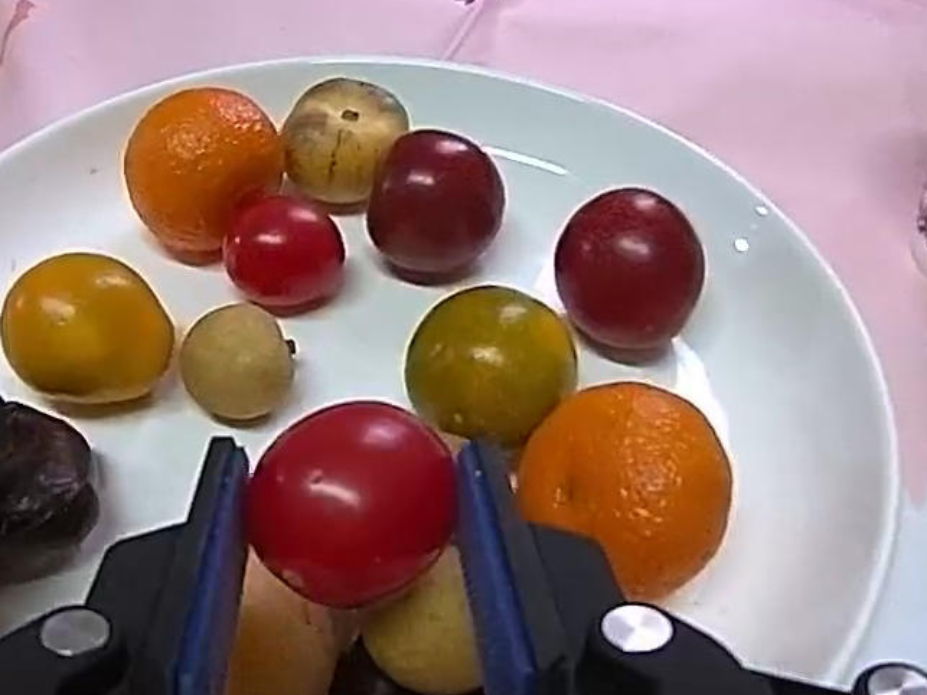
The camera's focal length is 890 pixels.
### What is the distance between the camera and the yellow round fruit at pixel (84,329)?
19.7cm.

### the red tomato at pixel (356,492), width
Around 2.8cm, I'd say.

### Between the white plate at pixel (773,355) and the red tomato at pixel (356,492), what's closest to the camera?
the red tomato

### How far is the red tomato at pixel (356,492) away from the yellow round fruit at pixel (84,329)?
It comes to 10.8cm.

